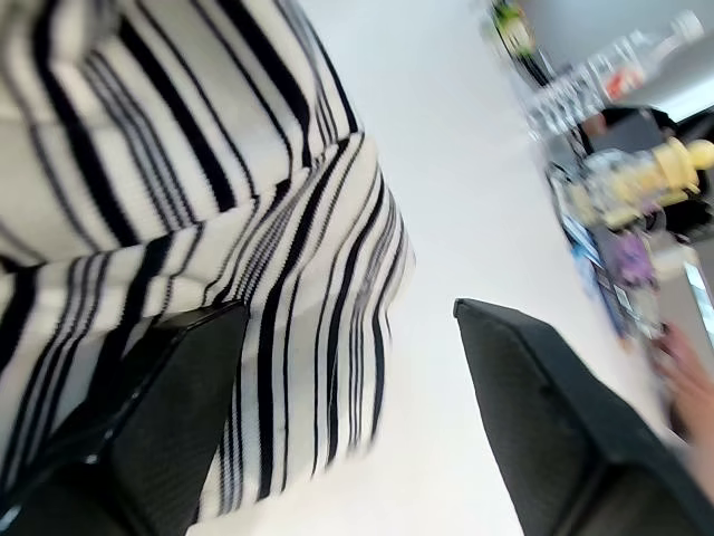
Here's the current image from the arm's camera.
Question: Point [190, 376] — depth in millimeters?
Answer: 70 mm.

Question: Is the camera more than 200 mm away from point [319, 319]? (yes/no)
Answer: No.

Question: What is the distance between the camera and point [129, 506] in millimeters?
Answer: 54 mm.

